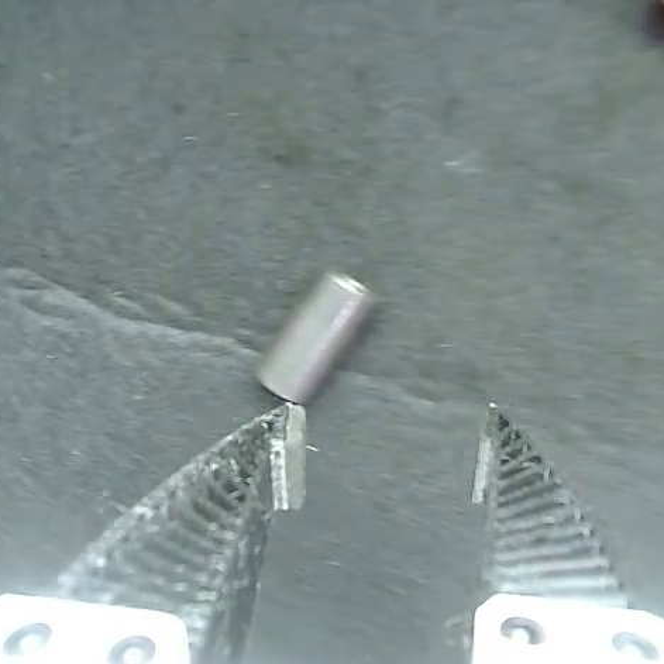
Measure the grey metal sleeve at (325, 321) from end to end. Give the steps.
True size ≈ 4.2 cm
Edge pixels: (277, 393), (353, 280)
Size in pixels = √((353 - 277)² + (393 - 280)²) = 136 px
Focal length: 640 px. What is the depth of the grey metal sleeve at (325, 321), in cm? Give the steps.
Depth = focal length · true size / size in pixels = 640 · 4.2 / 136 = 19.8 cm
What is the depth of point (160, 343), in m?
0.210
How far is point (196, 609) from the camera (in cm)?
8.2
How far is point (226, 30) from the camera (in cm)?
19.1
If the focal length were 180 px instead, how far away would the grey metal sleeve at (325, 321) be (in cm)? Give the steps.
Depth = focal length · true size / size in pixels = 180 · 4.2 / 136 = 5.6 cm
